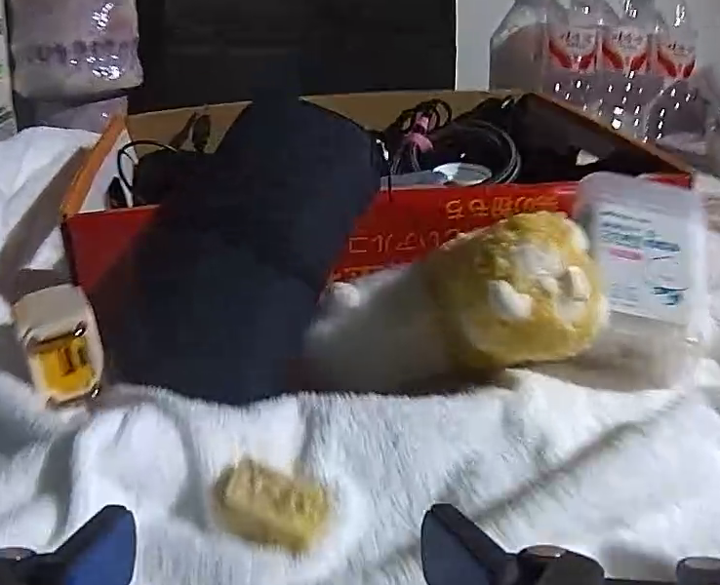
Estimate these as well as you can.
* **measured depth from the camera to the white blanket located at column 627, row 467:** 22.5 cm
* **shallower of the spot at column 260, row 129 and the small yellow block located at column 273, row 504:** the small yellow block located at column 273, row 504
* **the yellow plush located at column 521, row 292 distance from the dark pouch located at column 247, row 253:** 10.8 cm
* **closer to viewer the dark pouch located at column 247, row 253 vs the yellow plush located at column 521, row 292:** the yellow plush
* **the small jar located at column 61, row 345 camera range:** 28.1 cm
